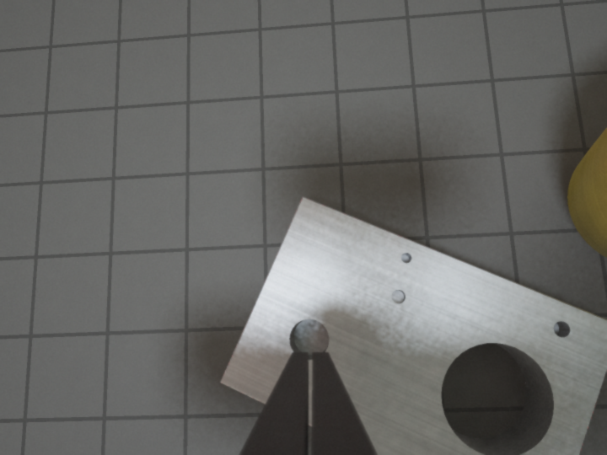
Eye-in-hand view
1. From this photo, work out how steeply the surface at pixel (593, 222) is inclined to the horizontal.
79°.
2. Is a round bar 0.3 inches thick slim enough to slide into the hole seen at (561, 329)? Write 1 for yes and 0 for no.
0
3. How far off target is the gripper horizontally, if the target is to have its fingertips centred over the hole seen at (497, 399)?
2.6 inches.
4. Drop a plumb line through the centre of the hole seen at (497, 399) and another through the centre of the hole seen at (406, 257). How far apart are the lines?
2.3 inches.
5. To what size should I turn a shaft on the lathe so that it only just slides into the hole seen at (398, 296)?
0.2 inches.
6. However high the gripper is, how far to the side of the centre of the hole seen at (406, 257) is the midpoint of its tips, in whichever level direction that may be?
1.9 inches.
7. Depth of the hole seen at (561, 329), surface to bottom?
0.3 inches.
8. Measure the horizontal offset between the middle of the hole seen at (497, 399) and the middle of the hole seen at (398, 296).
1.9 inches.
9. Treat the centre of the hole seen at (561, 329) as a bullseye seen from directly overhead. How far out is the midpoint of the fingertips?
3.5 inches.
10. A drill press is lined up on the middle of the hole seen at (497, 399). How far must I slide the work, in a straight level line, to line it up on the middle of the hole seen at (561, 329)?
1.4 inches.
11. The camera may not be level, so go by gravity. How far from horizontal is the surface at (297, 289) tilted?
0°.
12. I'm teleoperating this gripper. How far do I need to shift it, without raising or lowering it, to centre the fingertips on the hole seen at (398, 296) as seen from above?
1.4 inches.
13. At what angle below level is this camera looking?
79°.
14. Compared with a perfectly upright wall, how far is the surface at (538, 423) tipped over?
0°.
